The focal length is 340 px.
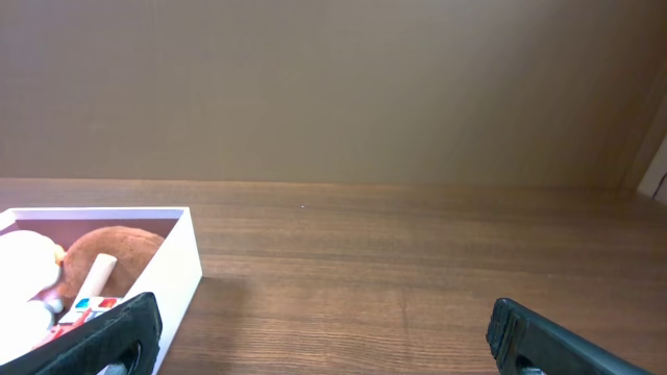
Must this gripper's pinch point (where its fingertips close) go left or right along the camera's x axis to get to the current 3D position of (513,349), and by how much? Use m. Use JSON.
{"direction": "right", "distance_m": 0.046}

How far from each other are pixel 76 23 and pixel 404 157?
23.21 inches

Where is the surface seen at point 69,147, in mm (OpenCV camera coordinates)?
(-494, -74, 634)

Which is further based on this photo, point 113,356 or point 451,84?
point 451,84

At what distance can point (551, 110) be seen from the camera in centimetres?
57.3

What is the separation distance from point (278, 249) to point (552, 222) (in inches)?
16.39

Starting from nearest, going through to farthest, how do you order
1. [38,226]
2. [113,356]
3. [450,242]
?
[113,356] → [38,226] → [450,242]

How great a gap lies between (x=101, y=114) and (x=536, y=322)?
0.72 meters

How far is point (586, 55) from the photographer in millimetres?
533

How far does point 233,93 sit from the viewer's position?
22.81 inches

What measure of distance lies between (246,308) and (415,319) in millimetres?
173

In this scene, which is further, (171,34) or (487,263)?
(171,34)

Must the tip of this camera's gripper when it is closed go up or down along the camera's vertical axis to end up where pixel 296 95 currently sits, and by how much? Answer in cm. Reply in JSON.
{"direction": "up", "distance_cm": 19.0}

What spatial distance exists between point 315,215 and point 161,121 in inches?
13.09

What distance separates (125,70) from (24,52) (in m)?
0.17

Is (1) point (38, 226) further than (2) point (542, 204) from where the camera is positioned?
No

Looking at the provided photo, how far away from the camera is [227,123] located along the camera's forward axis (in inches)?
23.73

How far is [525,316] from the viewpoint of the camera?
79mm

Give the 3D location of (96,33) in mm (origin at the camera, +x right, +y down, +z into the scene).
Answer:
(-381, -249, 545)

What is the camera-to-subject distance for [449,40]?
53.0cm

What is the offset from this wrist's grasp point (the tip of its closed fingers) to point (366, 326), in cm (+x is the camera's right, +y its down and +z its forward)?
(3.6, 10.3, 23.6)

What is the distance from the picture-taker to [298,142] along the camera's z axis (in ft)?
2.01

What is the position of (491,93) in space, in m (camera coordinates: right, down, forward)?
(0.270, -0.156, 0.563)

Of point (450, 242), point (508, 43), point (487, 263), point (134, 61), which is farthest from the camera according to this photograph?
point (134, 61)

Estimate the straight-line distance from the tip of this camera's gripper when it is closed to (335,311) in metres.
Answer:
0.27

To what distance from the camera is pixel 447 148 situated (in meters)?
0.61

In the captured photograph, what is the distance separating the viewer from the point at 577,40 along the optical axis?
1.717 ft
